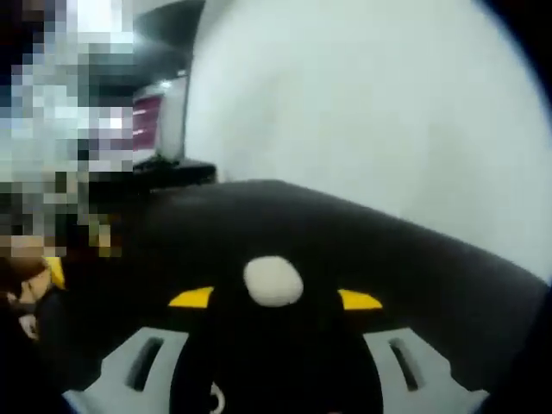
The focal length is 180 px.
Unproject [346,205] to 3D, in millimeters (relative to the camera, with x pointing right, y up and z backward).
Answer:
(183, 7, -452)

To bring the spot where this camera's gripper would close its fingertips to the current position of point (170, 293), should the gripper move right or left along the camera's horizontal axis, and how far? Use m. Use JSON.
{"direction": "left", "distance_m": 0.114}

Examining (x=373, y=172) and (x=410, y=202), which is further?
(x=373, y=172)

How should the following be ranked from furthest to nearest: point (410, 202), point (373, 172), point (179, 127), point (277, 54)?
point (179, 127)
point (277, 54)
point (373, 172)
point (410, 202)

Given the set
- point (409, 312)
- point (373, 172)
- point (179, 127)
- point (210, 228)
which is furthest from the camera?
point (179, 127)

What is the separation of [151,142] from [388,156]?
2.322 feet

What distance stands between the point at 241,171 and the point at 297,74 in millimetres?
564

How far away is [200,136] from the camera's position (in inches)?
52.27

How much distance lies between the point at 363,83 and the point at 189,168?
109.5cm

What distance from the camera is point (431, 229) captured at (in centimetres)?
31.3

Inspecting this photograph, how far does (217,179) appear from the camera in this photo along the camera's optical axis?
1.180m

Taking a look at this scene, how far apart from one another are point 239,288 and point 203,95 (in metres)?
1.533

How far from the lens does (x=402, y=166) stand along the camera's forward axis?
365 millimetres

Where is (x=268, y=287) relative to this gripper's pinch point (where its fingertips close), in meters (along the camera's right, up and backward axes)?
(-0.017, -0.012, -0.017)

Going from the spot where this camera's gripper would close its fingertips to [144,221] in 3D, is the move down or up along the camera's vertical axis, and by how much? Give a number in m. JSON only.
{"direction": "up", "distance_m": 0.030}

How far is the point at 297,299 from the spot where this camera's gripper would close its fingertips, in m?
0.036

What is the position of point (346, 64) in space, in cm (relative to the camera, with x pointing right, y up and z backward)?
(21.3, 43.4, -39.4)

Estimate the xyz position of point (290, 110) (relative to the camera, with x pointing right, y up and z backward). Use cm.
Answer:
(5.4, 36.2, -61.0)

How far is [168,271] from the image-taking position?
0.175m

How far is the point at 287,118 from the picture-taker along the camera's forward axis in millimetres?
629

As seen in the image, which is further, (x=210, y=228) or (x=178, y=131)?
(x=178, y=131)

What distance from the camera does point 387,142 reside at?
0.380 m

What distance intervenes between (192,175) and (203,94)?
2.288 ft

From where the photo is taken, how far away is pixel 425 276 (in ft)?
0.555

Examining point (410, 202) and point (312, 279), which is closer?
point (312, 279)

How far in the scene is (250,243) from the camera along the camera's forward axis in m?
0.253

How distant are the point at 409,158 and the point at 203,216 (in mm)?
483
